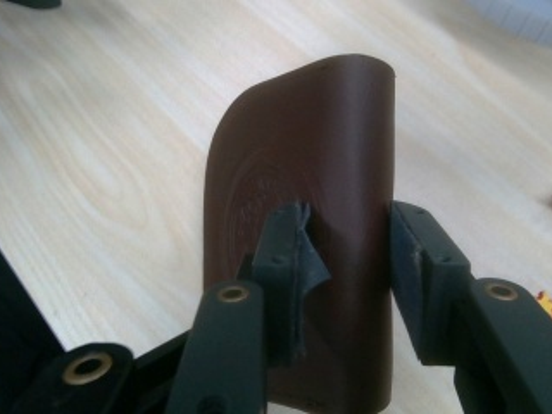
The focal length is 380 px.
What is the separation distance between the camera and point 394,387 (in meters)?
0.149

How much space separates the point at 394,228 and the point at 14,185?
218 mm

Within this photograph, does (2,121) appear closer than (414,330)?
No

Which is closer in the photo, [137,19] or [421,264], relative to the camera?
[421,264]

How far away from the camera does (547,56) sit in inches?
7.17

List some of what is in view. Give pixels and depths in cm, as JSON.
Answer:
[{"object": "brown pouch", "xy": [309, 173], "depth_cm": 10.0}]

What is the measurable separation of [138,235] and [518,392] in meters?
0.182

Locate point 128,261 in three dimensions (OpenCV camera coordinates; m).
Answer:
(-0.073, 0.027, 0.194)

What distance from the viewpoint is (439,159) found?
0.177 m

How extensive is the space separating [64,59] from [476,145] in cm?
24.8

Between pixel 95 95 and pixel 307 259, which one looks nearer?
pixel 307 259

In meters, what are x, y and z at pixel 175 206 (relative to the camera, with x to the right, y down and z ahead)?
(-0.051, 0.000, 0.198)

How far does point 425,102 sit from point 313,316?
0.142m

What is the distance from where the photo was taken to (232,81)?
21.6cm

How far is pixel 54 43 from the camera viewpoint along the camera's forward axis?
0.251m

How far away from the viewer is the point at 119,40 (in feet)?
0.797

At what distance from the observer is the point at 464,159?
6.86 inches

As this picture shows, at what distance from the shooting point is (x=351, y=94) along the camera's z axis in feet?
0.305
